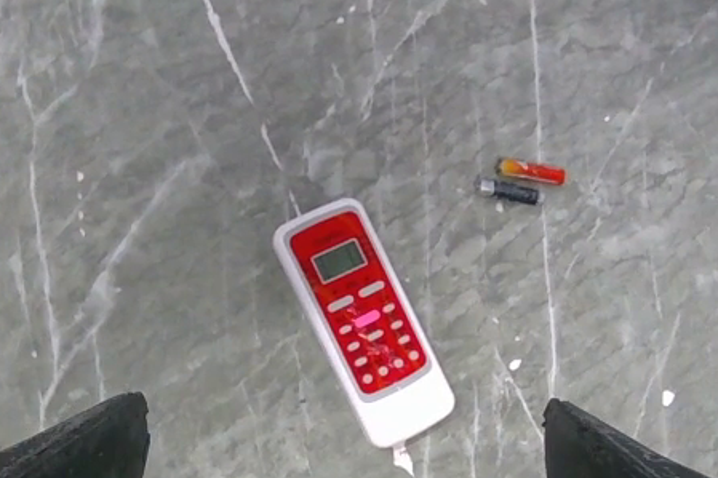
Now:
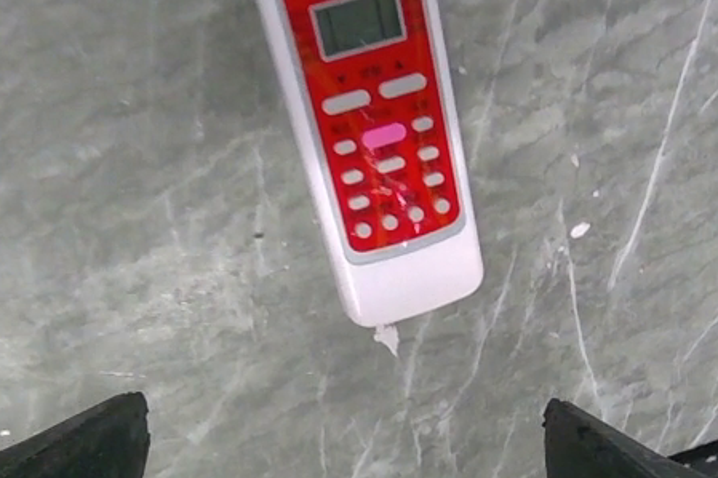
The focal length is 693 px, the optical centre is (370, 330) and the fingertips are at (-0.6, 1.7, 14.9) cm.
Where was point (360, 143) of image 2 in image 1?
[353, 325]
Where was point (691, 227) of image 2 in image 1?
[593, 349]
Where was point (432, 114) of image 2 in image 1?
[393, 301]
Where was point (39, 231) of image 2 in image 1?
[166, 419]
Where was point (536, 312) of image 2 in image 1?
[504, 427]
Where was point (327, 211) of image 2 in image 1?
[341, 370]
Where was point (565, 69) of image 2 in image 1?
[470, 268]
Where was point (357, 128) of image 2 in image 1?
[350, 317]
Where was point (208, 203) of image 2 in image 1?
[269, 385]
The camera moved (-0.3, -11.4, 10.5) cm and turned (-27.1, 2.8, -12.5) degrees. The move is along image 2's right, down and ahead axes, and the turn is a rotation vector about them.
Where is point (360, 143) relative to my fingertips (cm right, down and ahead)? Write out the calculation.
Same point in image 1: (353, 325)
Lens distortion: small
Corrected for the turn = (353, 325) rotated by (27.1, -2.8, 12.5) degrees = (355, -37)
Disparity in y = -37 - 143 = -180 px
Pixels from centre = -37 - 330 = -367 px
Depth = (focal length * move down - pixels from centre * move ahead) / disparity = (693 * (-11.4) - (-367) * 10.5) / (-180) = (-7900.2 - (-3853.5)) / (-180) = -4046.7 / (-180) = 22.5 cm
Right of the camera = (x - centre x) * depth / focal length = (360 - 370) * 22.5 / 693 = -0.3 cm
Down from the camera = (y - centre y) * depth / focal length = (143 - 330) * 22.5 / 693 = -6.1 cm
Offset = (right, down, depth) - fingertips = (-0.3, -6.1, 22.5) - (-0.6, 1.7, 14.9) = (0.3, -7.8, 7.6) cm
If I closed now, would that point be between the fingertips? no
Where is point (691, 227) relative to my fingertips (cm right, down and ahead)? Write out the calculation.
Same point in image 1: (593, 349)
Lens distortion: small
Corrected for the turn = (593, 349) rotated by (27.1, -2.8, 12.5) degrees = (601, 55)
Disparity in y = 55 - 227 = -172 px
Pixels from centre = 55 - 330 = -275 px
Depth = (focal length * move down - pixels from centre * move ahead) / disparity = (693 * (-11.4) - (-275) * 10.5) / (-172) = (-7900.2 - (-2887.5)) / (-172) = -5012.7 / (-172) = 29.1 cm
Right of the camera = (x - centre x) * depth / focal length = (691 - 370) * 29.1 / 693 = 13.5 cm
Down from the camera = (y - centre y) * depth / focal length = (227 - 330) * 29.1 / 693 = -4.3 cm
Offset = (right, down, depth) - fingertips = (13.5, -4.3, 29.1) - (-0.6, 1.7, 14.9) = (14.1, -6.0, 14.2) cm
If I closed now, would that point be between the fingertips? no
